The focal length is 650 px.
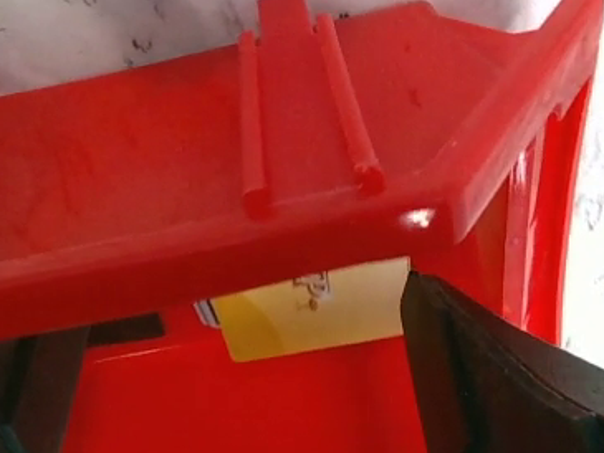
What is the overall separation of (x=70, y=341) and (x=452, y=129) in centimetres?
8.9

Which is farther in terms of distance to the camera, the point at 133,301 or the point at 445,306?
the point at 445,306

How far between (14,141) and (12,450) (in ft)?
0.20

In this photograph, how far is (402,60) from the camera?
121 mm

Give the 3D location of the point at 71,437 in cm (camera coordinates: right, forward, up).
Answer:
(-7.1, 19.8, -6.5)

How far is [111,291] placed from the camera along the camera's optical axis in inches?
3.44

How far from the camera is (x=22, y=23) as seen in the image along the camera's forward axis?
139 millimetres

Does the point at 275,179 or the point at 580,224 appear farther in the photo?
the point at 580,224

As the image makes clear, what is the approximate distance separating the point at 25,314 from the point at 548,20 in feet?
0.32

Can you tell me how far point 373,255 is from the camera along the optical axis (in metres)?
0.09

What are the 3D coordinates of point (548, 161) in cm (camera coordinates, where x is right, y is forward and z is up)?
(5.1, 13.7, 1.4)

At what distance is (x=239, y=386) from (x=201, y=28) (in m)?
0.11

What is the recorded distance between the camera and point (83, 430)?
20.0cm

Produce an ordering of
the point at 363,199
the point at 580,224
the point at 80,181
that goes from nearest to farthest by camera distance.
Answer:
the point at 363,199
the point at 80,181
the point at 580,224

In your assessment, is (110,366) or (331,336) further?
(110,366)

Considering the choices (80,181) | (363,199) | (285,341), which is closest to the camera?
(363,199)

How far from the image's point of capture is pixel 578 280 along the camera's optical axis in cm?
21.3

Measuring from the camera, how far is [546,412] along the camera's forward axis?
7.7cm

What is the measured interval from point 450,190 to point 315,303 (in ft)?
0.29

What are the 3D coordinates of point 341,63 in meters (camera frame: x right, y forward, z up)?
(0.007, 0.112, 0.028)

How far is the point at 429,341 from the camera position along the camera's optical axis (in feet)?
0.43

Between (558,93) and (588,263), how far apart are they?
11.4 centimetres

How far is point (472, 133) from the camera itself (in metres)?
0.09
